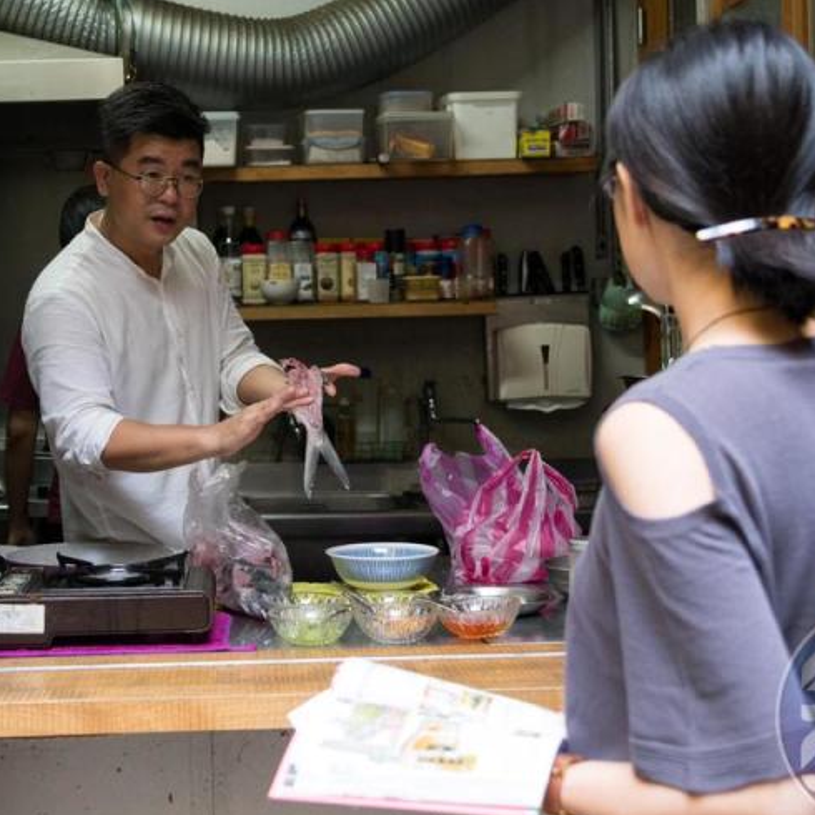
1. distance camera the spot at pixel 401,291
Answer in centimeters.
It's roughly 422.2 cm from the lens.
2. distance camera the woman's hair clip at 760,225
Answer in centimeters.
It's roughly 146.1 cm from the lens.
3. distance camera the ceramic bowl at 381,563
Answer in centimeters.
It's roughly 245.6 cm from the lens.
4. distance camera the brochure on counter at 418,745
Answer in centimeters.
It's roughly 153.9 cm from the lens.
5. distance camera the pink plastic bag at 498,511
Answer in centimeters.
It's roughly 245.6 cm from the lens.
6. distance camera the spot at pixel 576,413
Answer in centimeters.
It's roughly 447.1 cm from the lens.
